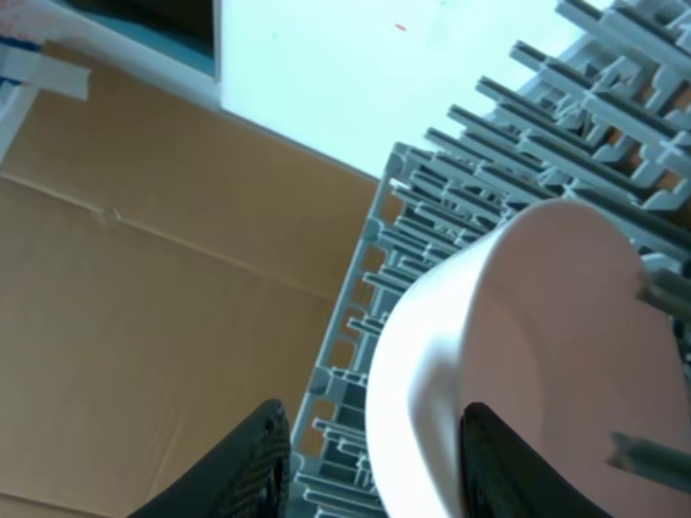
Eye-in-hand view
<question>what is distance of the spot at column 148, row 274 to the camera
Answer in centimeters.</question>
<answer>69.0 cm</answer>
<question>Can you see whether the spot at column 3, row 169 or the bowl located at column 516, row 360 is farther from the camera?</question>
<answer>the spot at column 3, row 169</answer>
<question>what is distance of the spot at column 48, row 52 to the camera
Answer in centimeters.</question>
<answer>69.7 cm</answer>
